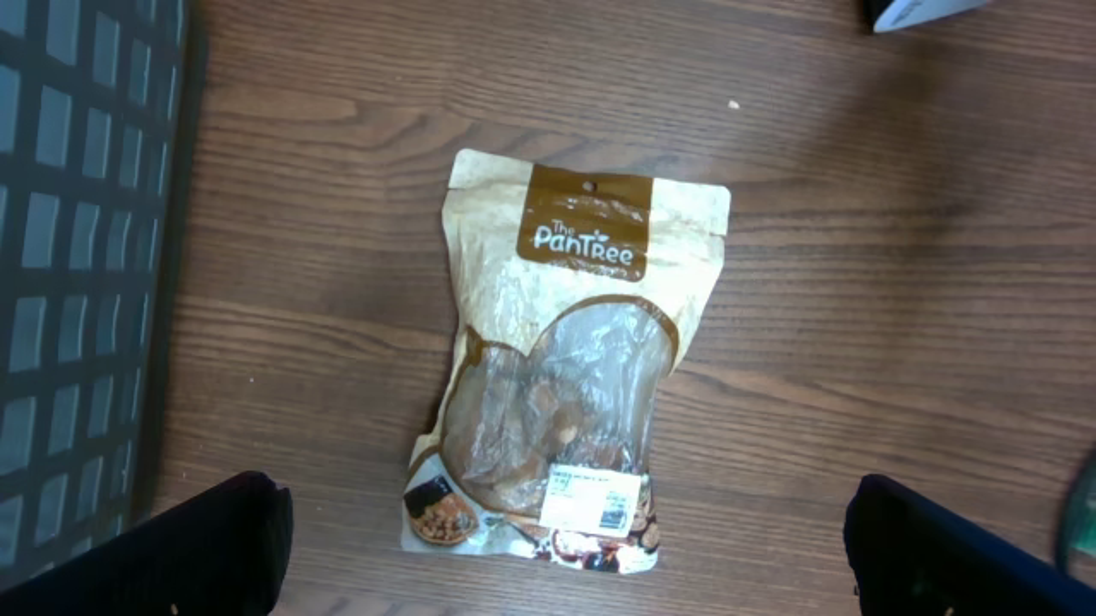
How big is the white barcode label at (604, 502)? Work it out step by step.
Actual size ≈ 4.9 cm
Edge pixels: (547, 494), (636, 507)
Size in the image = √((636 - 547)² + (507 - 494)²) = 90 px
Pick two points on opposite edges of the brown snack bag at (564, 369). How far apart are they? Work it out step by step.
Actual size ≈ 21.6 cm
Edge pixels: (539, 559), (590, 175)
Size in the image = √((590 - 539)² + (559 - 175)²) = 387 px
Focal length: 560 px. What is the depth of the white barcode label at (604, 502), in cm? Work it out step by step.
Depth = focal length · actual size / size in the image = 560 · 4.9 / 90 = 30.5 cm
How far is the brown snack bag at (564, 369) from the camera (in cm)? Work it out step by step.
Depth = focal length · actual size / size in the image = 560 · 21.6 / 387 = 31.3 cm
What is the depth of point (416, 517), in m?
0.30
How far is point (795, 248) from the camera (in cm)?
33.6
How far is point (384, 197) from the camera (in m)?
0.32
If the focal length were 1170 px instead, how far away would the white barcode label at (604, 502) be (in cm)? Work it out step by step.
Depth = focal length · actual size / size in the image = 1170 · 4.9 / 90 = 63.7 cm
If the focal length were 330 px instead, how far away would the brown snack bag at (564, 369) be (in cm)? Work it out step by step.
Depth = focal length · actual size / size in the image = 330 · 21.6 / 387 = 18.4 cm
